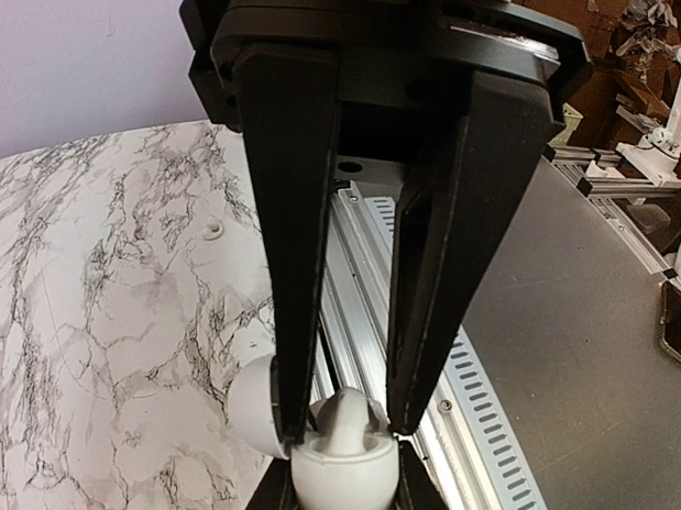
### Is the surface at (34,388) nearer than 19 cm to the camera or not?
no

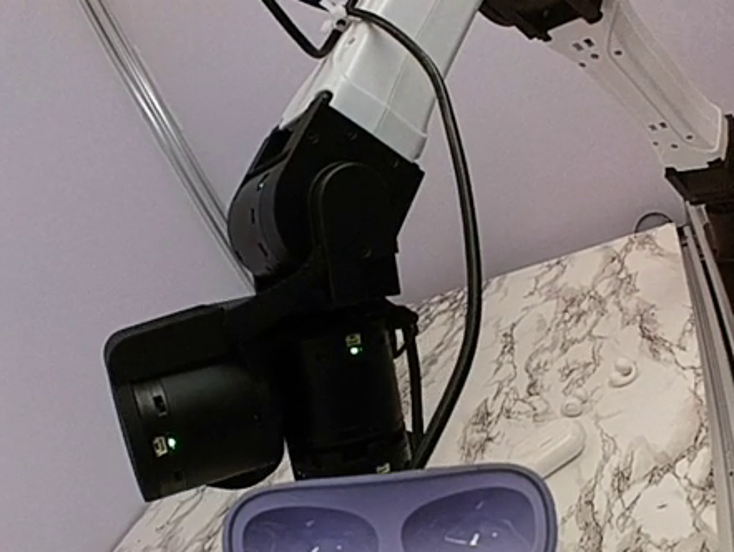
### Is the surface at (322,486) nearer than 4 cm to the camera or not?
no

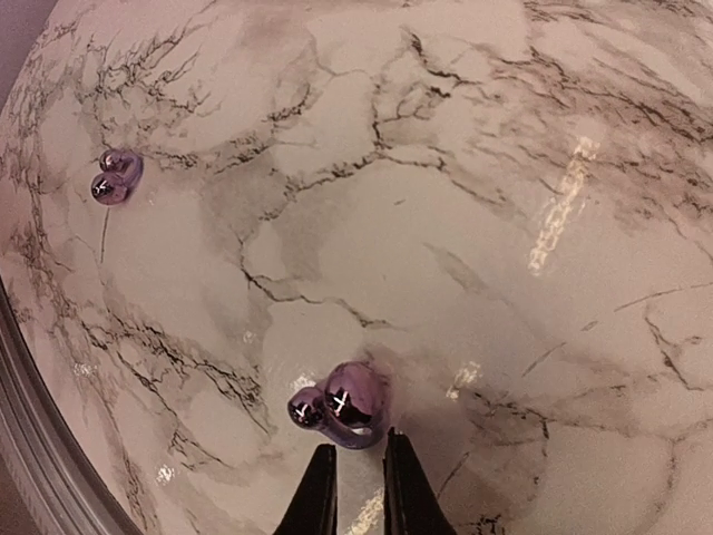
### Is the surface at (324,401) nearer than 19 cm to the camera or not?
yes

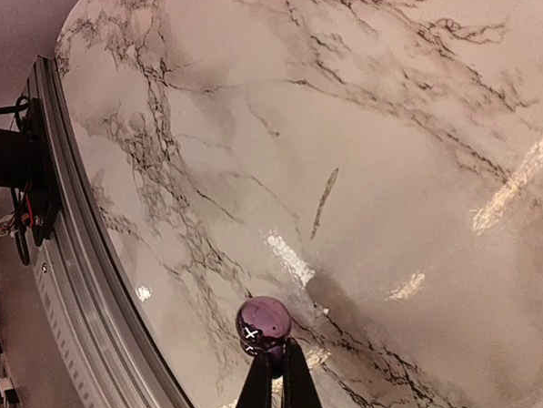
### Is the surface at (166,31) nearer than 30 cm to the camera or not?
yes

